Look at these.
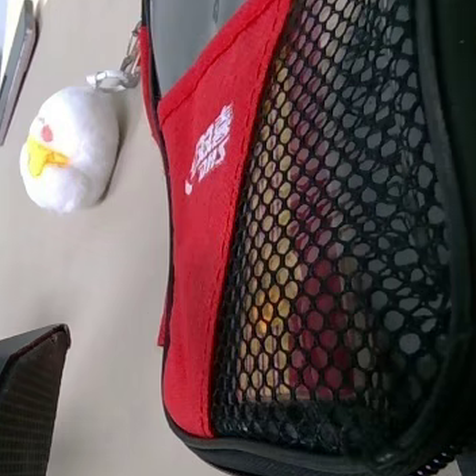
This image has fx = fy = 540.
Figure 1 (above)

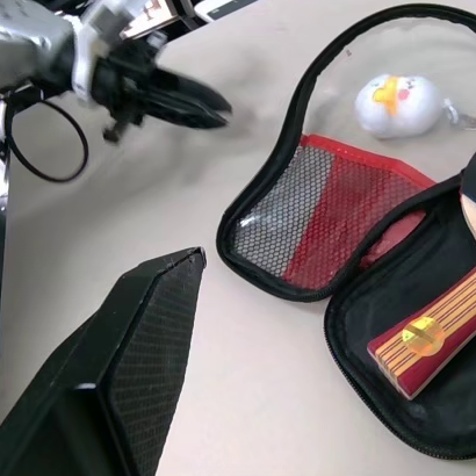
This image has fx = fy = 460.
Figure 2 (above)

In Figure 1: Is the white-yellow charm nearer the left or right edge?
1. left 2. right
1. left
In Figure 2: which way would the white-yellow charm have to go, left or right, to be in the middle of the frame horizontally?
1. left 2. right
1. left
